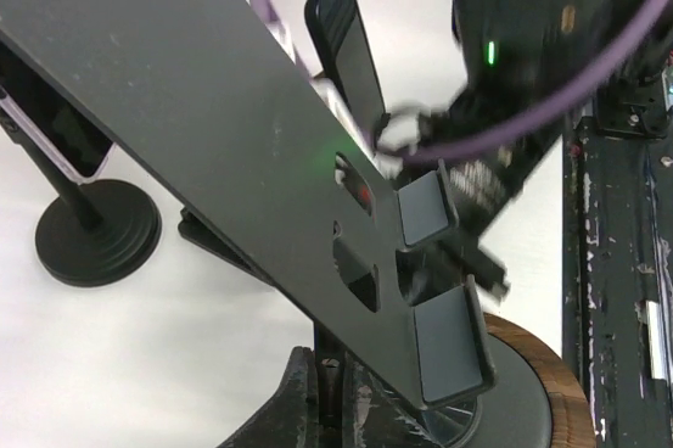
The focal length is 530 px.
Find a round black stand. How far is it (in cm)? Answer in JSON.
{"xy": [99, 234], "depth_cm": 47.0}
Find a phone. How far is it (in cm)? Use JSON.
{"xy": [335, 24], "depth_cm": 40.4}
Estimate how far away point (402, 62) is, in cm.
58.6
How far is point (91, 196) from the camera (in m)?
0.489
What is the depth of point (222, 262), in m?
0.471
